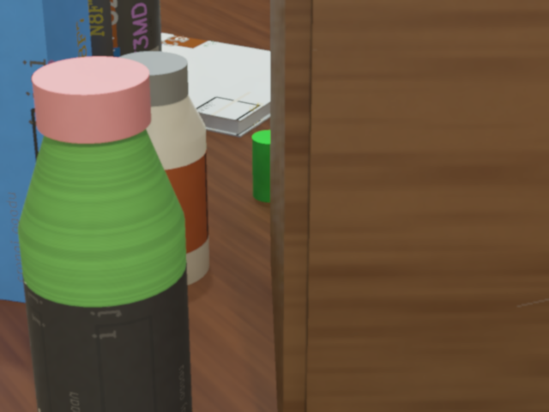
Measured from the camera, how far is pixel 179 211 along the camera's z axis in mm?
304

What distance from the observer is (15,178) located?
429 millimetres

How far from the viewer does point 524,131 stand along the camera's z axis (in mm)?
277

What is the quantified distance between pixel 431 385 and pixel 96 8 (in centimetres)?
28.9

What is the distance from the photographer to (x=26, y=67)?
0.41 meters

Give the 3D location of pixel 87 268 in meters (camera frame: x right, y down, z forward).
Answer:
(-0.048, 0.016, 0.287)

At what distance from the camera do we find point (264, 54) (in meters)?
0.72

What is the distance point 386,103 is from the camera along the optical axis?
0.27 m

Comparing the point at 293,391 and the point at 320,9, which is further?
the point at 293,391

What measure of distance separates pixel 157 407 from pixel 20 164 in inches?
5.88

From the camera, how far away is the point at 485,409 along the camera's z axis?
12.36 inches

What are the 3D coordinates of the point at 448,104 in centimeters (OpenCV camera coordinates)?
(4.3, -2.5, 27.4)

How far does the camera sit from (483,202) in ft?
0.94

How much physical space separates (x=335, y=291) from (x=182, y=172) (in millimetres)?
162

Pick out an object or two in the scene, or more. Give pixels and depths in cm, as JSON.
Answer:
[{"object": "bottle", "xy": [103, 248], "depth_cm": 28.6}]

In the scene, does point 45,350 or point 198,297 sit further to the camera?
point 198,297

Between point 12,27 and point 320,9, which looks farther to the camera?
point 12,27

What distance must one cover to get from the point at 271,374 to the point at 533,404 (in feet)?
0.40
